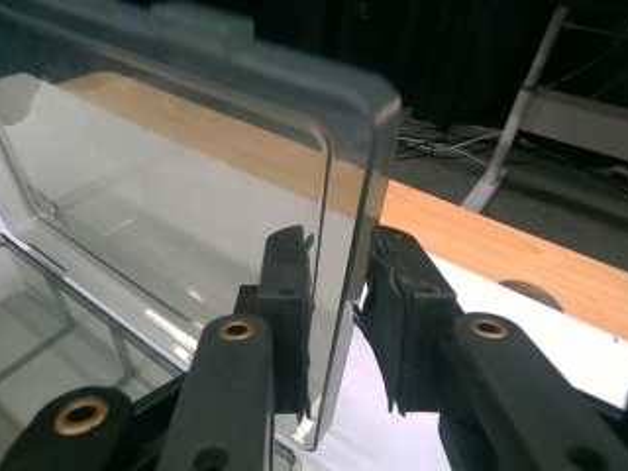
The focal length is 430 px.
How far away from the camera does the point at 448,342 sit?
72 millimetres

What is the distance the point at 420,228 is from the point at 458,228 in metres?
0.03

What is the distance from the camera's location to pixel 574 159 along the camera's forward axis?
5.839 feet

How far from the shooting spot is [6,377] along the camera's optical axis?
0.20 metres

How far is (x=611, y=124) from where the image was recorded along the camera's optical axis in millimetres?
1353

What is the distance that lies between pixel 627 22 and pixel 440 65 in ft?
2.19

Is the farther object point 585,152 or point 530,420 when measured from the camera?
point 585,152

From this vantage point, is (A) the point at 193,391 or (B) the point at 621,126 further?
(B) the point at 621,126

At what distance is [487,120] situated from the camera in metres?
1.91

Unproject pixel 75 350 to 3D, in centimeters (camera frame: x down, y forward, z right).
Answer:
(5.9, 21.5, -12.3)

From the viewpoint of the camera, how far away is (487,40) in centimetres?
172.6

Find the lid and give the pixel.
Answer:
[181,185]

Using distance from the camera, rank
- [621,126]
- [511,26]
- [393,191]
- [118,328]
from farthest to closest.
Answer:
1. [511,26]
2. [621,126]
3. [393,191]
4. [118,328]

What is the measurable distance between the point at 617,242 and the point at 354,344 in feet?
5.10

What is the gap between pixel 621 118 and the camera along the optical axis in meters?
1.33

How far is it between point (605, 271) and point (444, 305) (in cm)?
32.5

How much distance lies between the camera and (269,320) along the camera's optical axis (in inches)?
2.92

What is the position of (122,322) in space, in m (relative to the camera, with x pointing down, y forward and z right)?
(0.038, 0.181, -0.082)
